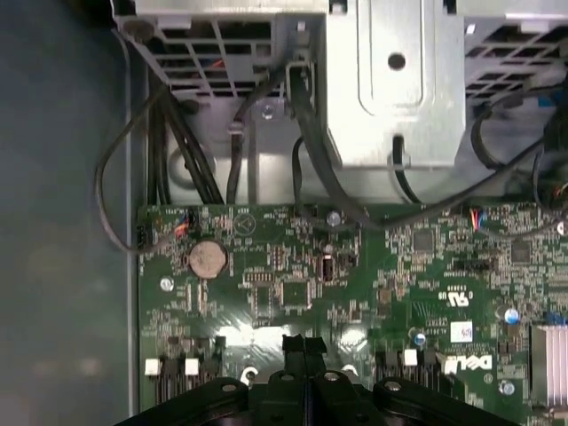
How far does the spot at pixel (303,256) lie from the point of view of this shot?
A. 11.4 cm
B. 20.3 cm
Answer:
B
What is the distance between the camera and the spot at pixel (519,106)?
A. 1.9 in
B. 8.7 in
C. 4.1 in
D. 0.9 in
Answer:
B
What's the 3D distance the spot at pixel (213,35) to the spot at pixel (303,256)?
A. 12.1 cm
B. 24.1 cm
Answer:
A
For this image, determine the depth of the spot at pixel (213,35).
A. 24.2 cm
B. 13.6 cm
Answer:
B
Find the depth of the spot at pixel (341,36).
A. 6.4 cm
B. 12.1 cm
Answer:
B
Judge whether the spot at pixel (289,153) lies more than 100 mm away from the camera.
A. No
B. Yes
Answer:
B
